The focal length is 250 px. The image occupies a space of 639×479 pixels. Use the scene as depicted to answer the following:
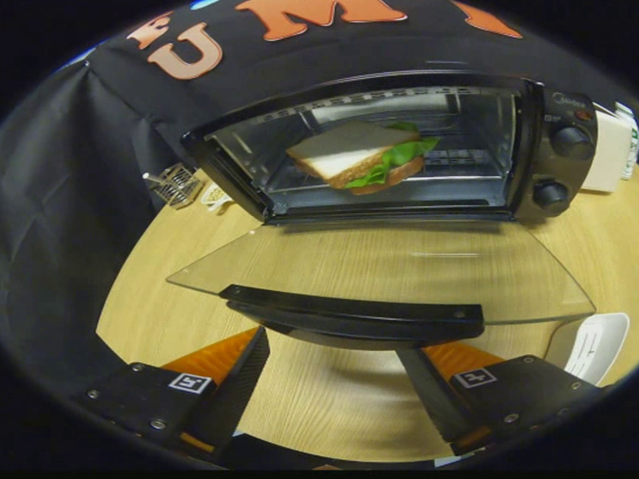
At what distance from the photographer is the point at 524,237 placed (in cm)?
20.6

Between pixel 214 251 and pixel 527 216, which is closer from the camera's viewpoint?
pixel 527 216

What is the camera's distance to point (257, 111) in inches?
7.43

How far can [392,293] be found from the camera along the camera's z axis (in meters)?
0.23

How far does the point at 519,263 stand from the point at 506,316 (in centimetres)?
6.6

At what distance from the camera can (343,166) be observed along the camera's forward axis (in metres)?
0.22

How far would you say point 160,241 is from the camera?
0.52 m

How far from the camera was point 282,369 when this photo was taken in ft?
0.73

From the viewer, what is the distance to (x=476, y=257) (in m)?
0.22

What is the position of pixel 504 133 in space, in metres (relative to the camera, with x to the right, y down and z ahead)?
(0.153, -0.103, 0.151)

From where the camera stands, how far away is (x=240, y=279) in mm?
324

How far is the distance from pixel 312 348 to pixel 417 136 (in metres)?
0.26

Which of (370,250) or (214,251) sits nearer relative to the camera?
(370,250)

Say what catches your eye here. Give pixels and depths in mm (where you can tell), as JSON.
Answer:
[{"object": "door handle", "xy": [353, 308]}, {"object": "bench", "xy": [616, 250]}, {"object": "toaster oven", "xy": [384, 142], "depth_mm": 227}]

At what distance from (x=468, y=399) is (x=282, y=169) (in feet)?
1.14

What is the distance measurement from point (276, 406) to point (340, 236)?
9.32 inches

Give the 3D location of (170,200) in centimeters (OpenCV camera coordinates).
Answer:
(-41.1, -12.3, 60.3)
